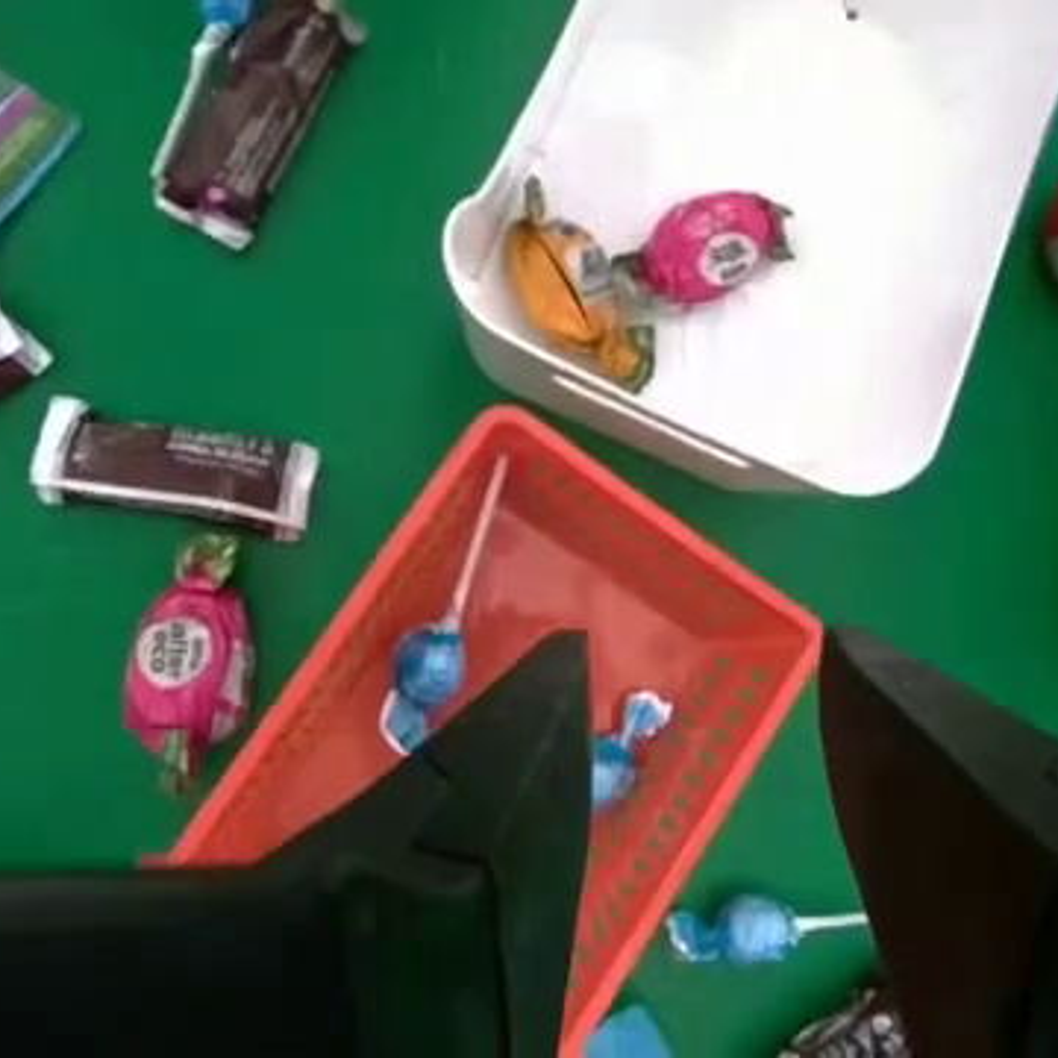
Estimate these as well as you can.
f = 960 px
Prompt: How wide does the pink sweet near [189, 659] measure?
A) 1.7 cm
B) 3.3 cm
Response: B

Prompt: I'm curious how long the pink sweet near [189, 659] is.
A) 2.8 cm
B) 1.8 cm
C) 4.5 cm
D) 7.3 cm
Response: D

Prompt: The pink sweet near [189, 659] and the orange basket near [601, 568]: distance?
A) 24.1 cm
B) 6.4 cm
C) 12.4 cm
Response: C

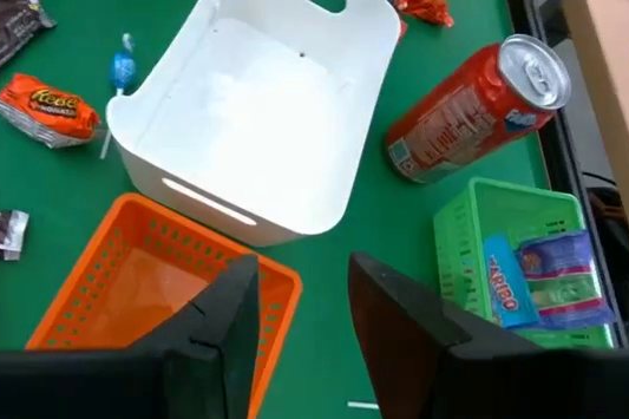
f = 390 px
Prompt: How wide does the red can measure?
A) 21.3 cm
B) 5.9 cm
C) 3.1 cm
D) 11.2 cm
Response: B

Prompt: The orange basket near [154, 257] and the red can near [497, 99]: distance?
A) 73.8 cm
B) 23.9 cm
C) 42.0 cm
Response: B

